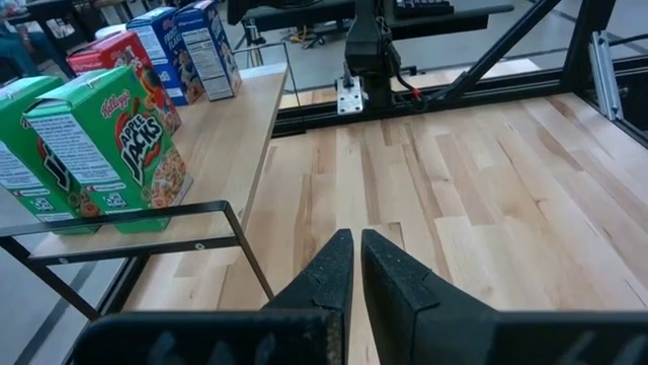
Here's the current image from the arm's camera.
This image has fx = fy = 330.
### How far away does the green box at [91, 118] sit from the point where this was shot? Tell me briefly.
The green box at [91, 118] has a depth from the camera of 22.2 centimeters.

### Before I do anything, I need to know how wide the green box at [91, 118] is. Tell me briefly.
The span of the green box at [91, 118] from edge to edge is 8.1 centimeters.

### Guess how far the blue cereal box at [198, 23] is from the lens. Tell me briefly.
The blue cereal box at [198, 23] has a depth from the camera of 42.1 centimeters.

### In this picture, how far from the camera is the red box at [115, 51]? Tell me briefly.
The distance between the lens and the red box at [115, 51] is 34.4 centimeters.

